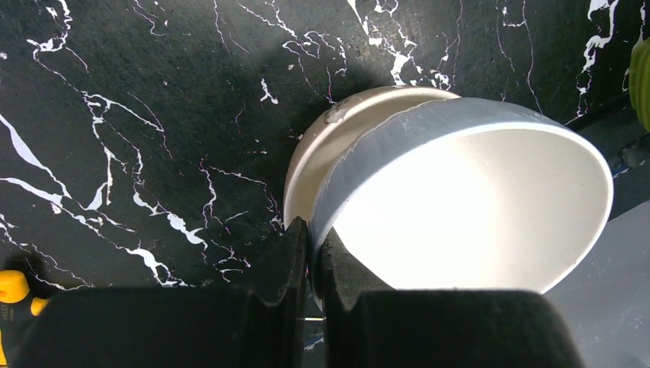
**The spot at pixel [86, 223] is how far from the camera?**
20.0 centimeters.

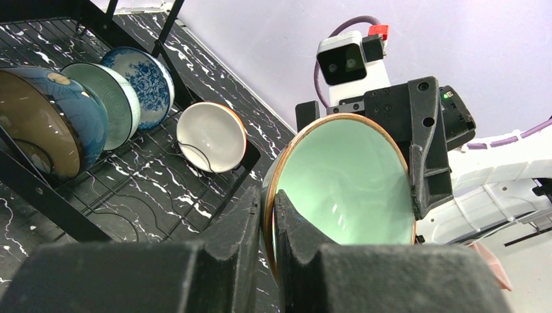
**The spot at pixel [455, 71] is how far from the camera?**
64.3 centimeters.

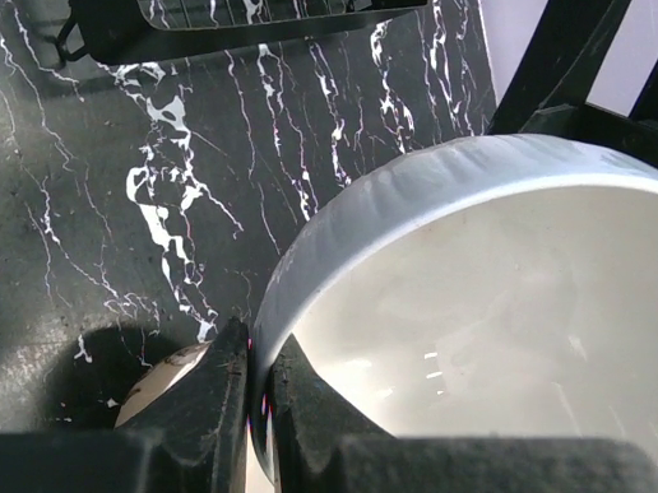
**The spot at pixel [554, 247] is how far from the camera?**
15.7 centimeters.

